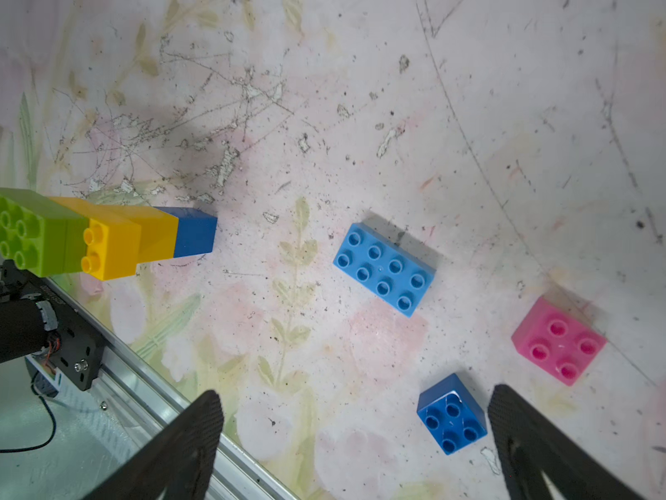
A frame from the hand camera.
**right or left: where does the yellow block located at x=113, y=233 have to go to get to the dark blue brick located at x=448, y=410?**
right

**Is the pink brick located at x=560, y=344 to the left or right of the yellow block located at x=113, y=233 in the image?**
right

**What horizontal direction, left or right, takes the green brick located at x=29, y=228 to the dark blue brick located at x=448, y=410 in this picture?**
right

